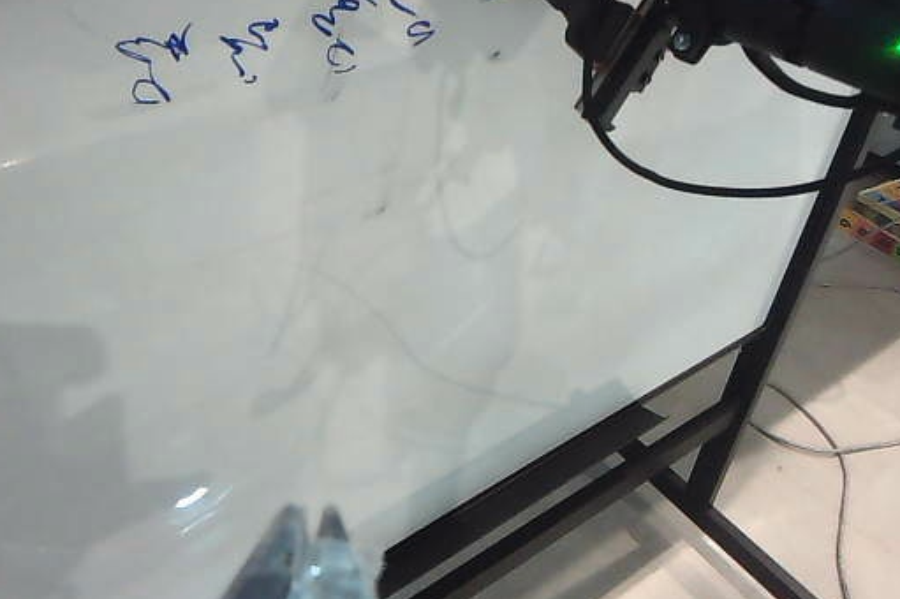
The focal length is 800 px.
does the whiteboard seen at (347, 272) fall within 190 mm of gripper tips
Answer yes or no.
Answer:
no
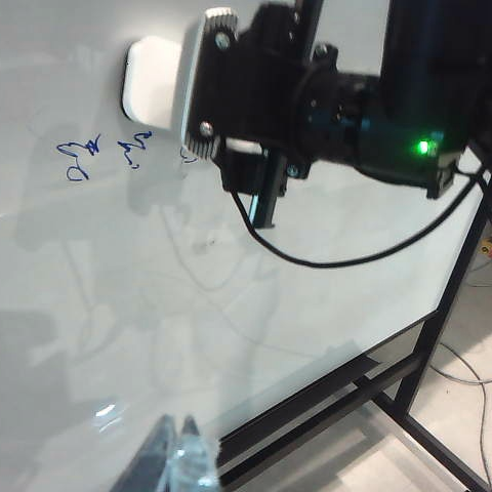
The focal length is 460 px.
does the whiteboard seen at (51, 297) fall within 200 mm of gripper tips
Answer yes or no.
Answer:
no
